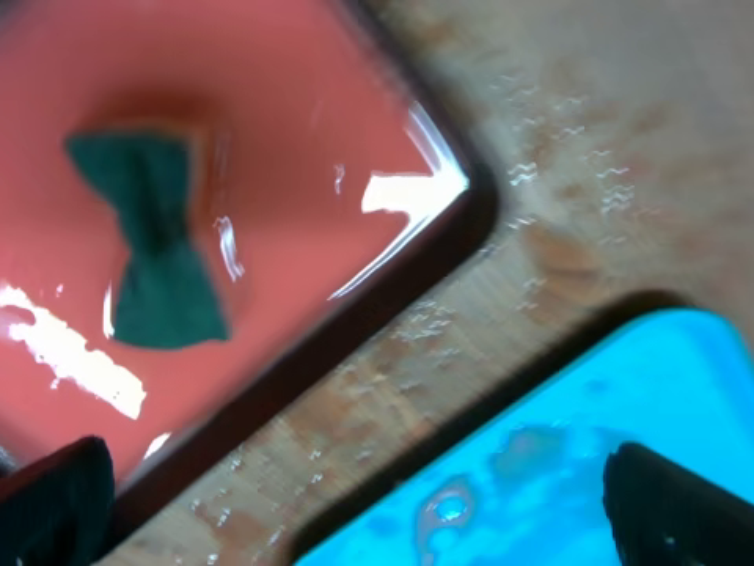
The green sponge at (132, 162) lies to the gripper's left.
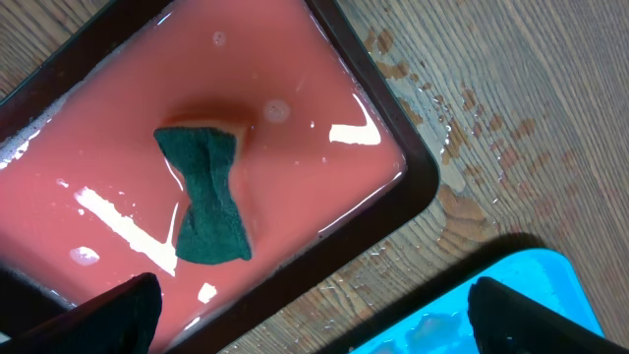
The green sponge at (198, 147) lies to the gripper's left.
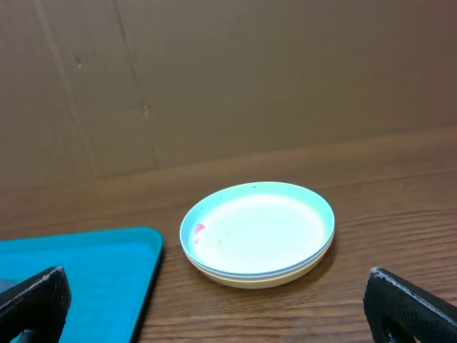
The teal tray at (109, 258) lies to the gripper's left.
